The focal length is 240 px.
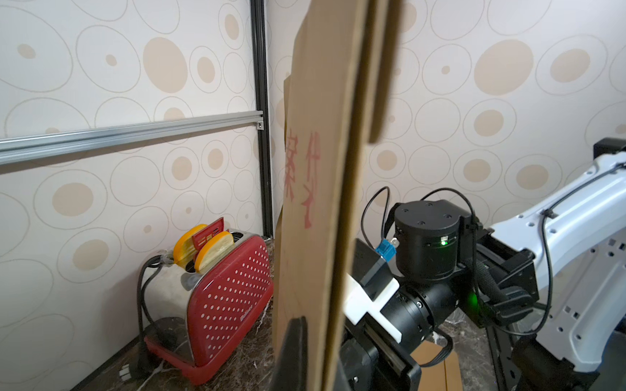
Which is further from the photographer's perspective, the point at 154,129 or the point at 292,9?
the point at 292,9

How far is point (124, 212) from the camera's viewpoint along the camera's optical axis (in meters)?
0.51

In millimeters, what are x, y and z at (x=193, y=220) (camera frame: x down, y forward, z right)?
(65, 678, -338)

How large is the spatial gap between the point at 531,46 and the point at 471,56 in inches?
4.21

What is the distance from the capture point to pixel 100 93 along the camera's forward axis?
0.44m

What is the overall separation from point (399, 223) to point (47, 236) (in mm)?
571

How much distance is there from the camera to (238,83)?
74.7 cm

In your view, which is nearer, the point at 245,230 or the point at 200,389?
the point at 200,389

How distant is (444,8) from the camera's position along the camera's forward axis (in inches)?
22.26

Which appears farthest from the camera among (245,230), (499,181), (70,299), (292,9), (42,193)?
(245,230)

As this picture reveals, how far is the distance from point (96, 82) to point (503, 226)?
0.68m

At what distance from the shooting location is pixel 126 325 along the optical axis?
55.2 cm

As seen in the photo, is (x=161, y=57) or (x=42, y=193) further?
(x=161, y=57)

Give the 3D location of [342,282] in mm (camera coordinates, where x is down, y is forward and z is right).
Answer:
(23, 68, 8)

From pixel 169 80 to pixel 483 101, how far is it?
741mm

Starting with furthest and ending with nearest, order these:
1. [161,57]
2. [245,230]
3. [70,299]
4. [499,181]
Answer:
[245,230] > [499,181] > [161,57] > [70,299]

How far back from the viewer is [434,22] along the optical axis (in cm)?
58.2

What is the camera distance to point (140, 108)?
19.87 inches

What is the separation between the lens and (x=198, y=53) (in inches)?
23.85

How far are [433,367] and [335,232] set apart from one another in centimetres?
58.6

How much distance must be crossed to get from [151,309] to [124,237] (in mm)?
170

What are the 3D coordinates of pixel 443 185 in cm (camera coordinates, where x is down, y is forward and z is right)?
(-2.7, 68.0, 36.0)

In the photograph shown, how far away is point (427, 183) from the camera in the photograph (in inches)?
27.37
